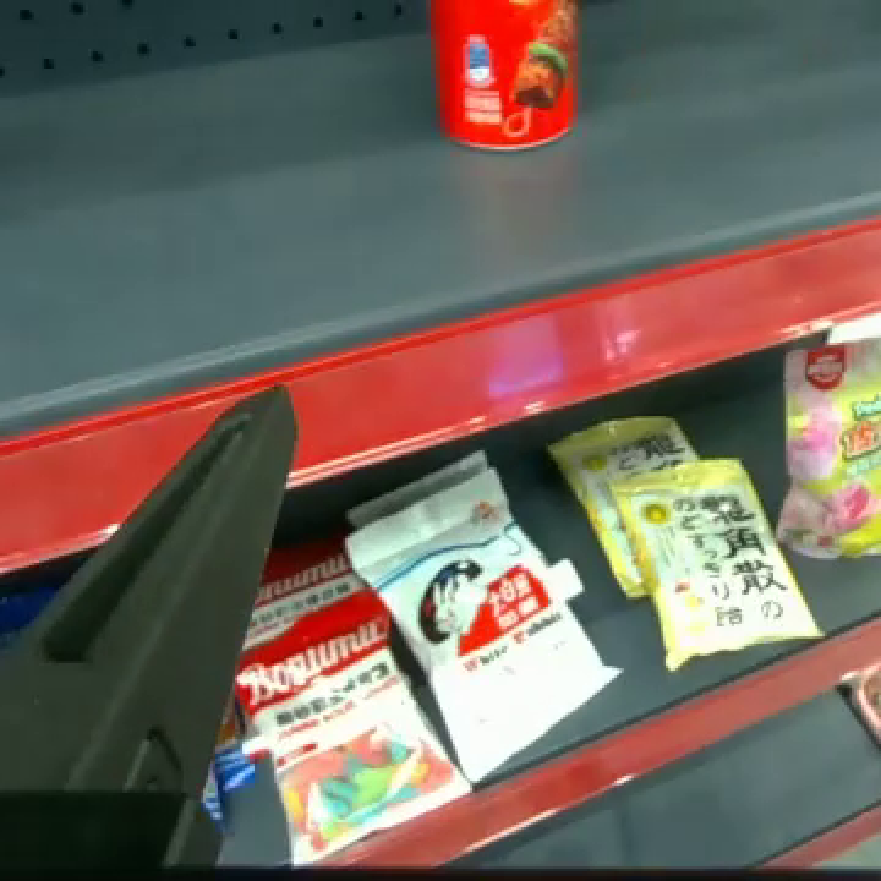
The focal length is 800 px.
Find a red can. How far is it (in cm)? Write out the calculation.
Position in the image: (502, 37)
Edge pixels: (436, 74), (576, 74)
Size in pixels = 576 - 436 = 140 px
Physical size ≈ 6.4 cm
Depth = focal length × physical size / size in pixels = 800 × 6.4 / 140 = 36.6 cm
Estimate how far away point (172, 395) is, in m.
0.256
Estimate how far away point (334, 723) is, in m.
0.579
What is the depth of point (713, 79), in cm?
41.9
